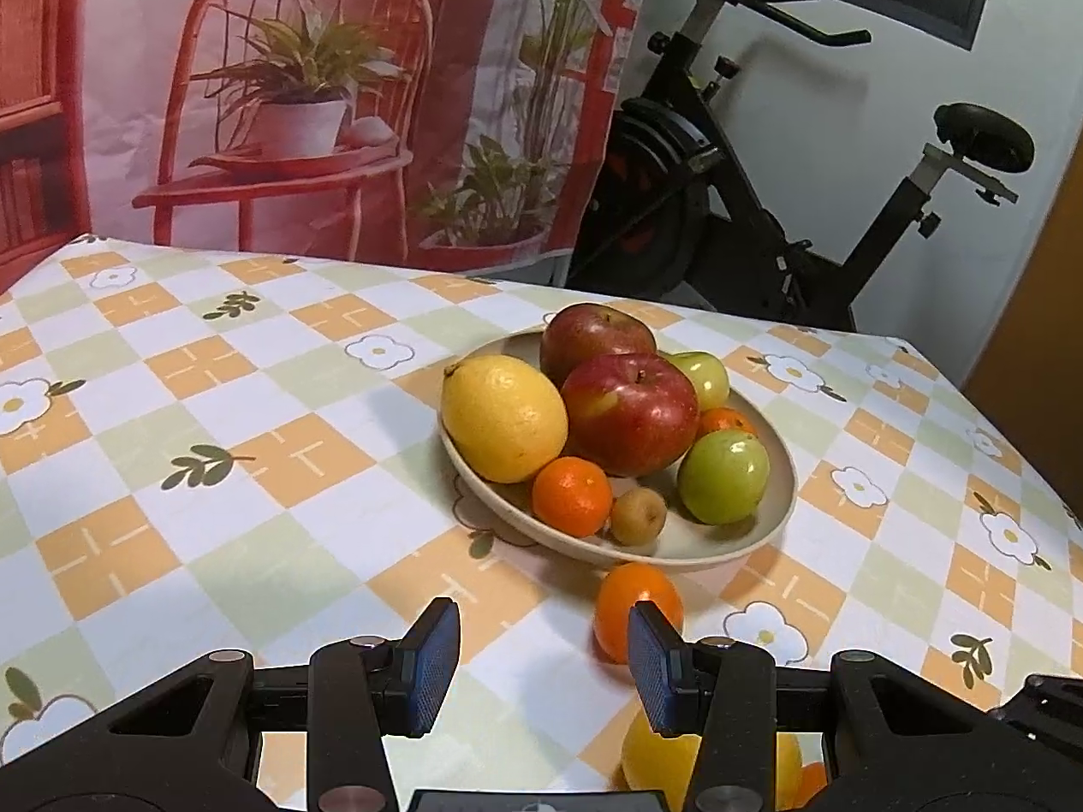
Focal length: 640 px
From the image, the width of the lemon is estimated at 5.2 centimeters.
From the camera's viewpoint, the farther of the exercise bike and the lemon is the exercise bike.
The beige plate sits 30.5 centimeters from the camera.
